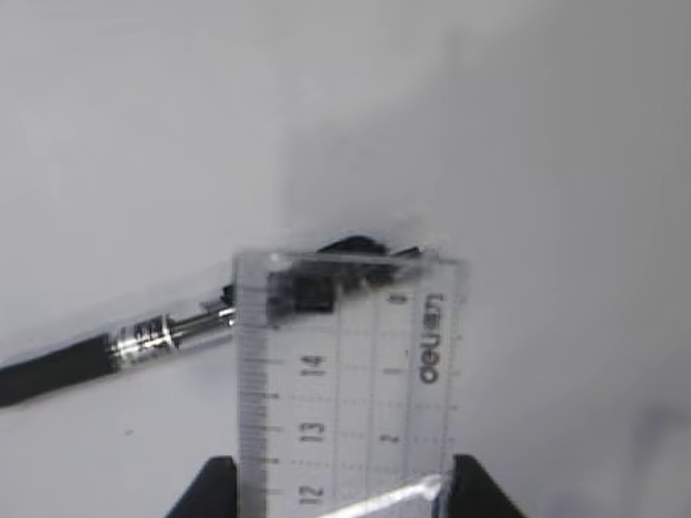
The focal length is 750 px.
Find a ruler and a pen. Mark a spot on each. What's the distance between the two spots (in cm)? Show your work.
Ruler: at (346, 338), depth ≈ 10.3 cm
Pen: at (115, 350), depth ≈ 21.7 cm
Difference across the image ≈ 6.6 cm
Depth difference = 21.7 − 10.3 = 11.4 cm
Straight-line distance = √(difference across the image² + depth difference²) = √(6.6² + 11.4²) = 13.2 cm
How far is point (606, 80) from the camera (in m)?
0.209
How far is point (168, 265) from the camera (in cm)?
22.2
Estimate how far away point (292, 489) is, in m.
0.109
